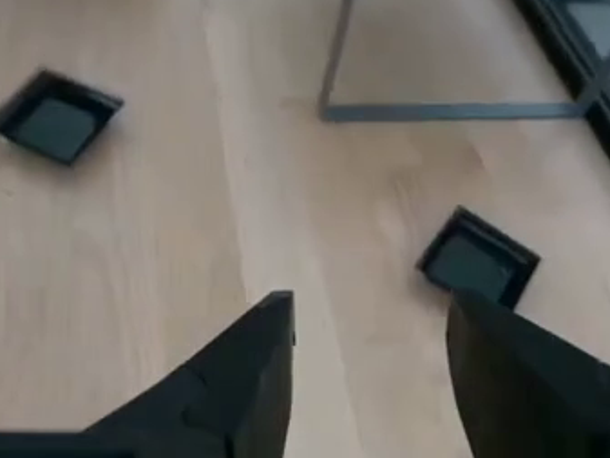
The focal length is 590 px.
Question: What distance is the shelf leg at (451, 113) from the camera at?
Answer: Approx. 45.4 centimetres.

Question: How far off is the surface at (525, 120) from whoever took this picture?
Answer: Approx. 46.9 centimetres.

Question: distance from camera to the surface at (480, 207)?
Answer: Approx. 40.8 centimetres.

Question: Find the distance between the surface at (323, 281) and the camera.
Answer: Approx. 35.3 centimetres.

